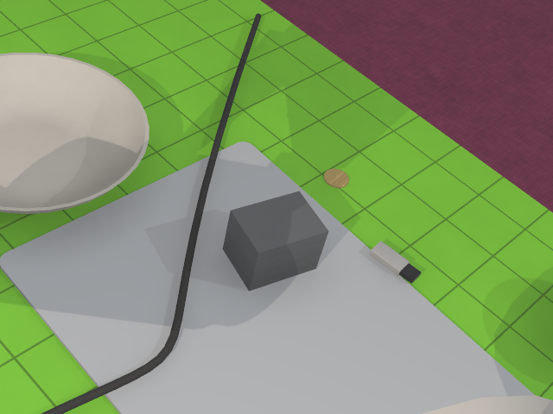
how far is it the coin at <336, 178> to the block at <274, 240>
Roughly 14 centimetres.
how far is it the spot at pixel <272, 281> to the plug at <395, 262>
Roughly 10 centimetres.
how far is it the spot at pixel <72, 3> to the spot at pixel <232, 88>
Roughly 19 centimetres.
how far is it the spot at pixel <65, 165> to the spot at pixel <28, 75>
Roughly 10 centimetres.
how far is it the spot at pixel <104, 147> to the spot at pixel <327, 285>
Roughly 22 centimetres.
